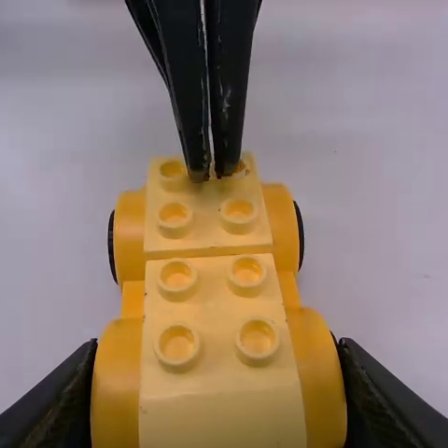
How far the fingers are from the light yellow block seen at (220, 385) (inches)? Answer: 0.8 inches
